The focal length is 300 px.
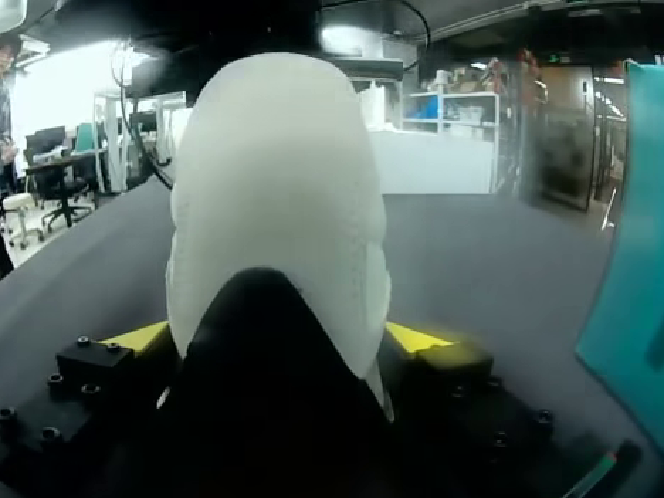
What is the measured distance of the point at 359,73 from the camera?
0.323ft

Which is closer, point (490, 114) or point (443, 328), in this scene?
point (443, 328)

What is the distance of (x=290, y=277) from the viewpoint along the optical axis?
0.076m

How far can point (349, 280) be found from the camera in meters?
0.083

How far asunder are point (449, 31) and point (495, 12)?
112.9cm

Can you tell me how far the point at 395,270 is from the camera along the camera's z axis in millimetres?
226

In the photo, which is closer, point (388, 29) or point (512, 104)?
point (512, 104)

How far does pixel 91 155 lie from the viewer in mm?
1618

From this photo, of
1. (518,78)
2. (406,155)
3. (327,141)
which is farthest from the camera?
(518,78)

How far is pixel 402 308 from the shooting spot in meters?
0.180

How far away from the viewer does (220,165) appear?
7.1 centimetres

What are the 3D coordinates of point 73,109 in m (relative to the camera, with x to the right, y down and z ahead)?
(-3.822, -2.046, 2.868)

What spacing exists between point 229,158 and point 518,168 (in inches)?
144.38

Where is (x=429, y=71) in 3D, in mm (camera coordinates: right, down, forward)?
(1824, -2971, 4359)

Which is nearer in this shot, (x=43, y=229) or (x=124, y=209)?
(x=124, y=209)

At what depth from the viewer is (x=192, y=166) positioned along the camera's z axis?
0.072 metres

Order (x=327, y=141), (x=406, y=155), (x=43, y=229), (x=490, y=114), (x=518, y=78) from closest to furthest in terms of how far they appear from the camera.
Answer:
(x=327, y=141) → (x=406, y=155) → (x=43, y=229) → (x=518, y=78) → (x=490, y=114)

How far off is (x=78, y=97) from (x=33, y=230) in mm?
2386

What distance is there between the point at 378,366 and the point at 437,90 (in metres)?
4.602

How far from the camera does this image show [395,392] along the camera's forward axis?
0.092 meters

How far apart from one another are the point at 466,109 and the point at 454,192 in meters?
3.562

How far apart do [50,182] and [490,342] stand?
9.902ft

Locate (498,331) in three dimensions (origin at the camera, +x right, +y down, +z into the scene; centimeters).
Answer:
(10.2, 5.0, 15.5)
